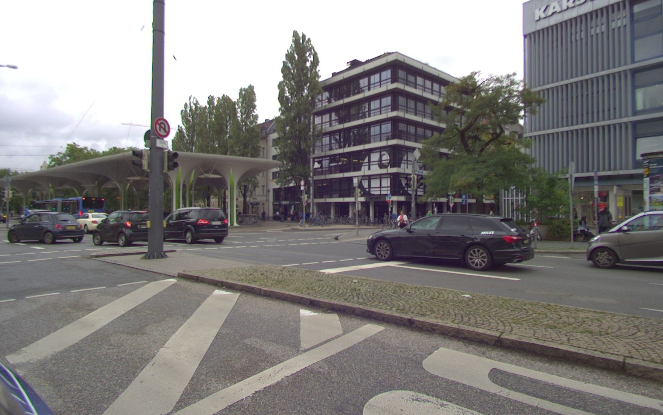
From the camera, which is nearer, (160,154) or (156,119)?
(156,119)

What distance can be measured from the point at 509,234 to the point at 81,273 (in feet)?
33.5

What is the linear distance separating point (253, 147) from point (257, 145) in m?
1.49

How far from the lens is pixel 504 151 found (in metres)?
23.3

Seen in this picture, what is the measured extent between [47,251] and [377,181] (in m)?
42.1

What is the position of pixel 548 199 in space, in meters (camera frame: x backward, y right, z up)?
(-19.72, 11.11, 0.40)

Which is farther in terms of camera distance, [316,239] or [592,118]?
[592,118]

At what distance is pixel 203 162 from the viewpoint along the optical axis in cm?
3634

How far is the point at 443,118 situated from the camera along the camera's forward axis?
21.8m

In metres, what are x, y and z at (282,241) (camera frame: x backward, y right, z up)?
(-21.27, -2.75, -1.84)

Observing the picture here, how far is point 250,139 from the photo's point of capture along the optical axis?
231 feet

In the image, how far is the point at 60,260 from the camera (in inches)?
442

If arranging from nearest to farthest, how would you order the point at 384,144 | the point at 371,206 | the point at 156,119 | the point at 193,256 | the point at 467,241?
1. the point at 467,241
2. the point at 156,119
3. the point at 193,256
4. the point at 384,144
5. the point at 371,206

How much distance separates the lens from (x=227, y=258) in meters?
11.6

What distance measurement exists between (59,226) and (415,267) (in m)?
16.7

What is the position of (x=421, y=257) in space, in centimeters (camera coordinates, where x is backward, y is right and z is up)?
(-1057, 249, -135)

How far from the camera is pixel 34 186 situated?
2709 inches

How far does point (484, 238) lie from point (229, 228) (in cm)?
1181

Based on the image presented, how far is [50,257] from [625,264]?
1695cm

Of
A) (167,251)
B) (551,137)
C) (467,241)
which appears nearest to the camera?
(467,241)

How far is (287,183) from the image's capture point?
57610mm

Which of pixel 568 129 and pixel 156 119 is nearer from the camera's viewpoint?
pixel 156 119

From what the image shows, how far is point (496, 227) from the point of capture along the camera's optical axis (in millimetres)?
9665
